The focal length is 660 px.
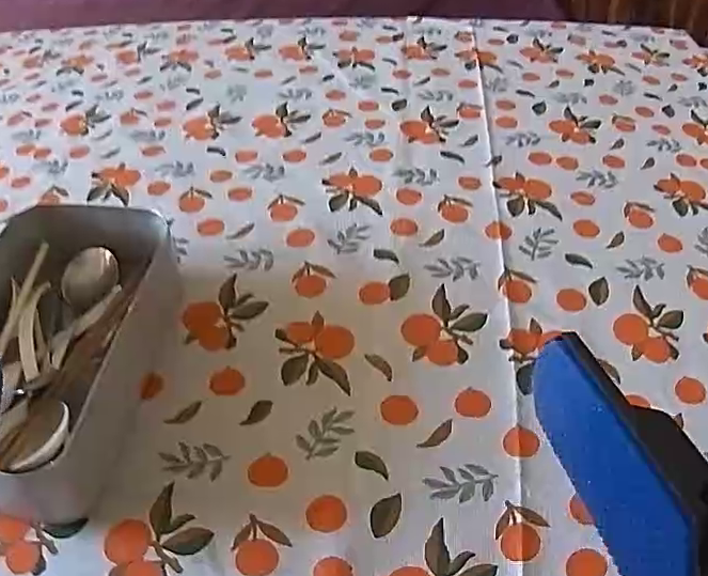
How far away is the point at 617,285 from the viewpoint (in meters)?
0.429

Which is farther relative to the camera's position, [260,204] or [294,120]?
[294,120]

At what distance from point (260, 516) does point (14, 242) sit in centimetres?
25.5

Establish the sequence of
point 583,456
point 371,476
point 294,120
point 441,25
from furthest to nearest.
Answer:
point 441,25, point 294,120, point 371,476, point 583,456

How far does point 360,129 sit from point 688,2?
59.4 cm

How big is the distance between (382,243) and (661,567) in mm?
399

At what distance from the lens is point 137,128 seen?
0.601m

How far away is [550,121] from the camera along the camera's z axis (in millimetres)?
584

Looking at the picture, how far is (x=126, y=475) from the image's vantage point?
1.097 feet

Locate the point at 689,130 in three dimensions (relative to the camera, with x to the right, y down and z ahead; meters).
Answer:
(0.328, -0.134, 0.564)

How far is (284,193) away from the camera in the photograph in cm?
51.5

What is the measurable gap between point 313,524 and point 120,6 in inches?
46.70

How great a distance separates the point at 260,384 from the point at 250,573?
0.391ft

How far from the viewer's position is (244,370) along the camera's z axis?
390 mm

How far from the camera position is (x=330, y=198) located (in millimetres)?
511

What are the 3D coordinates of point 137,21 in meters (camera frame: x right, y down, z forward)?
(-0.402, -0.491, 1.108)

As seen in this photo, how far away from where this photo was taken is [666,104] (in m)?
0.602

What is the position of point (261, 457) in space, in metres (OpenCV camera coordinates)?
(-0.048, 0.093, 0.346)

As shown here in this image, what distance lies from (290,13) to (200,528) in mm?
982

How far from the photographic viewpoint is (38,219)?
42.4cm

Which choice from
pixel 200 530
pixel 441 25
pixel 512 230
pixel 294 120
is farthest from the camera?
pixel 441 25

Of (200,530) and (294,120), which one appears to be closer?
(200,530)

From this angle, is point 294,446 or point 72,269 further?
point 72,269
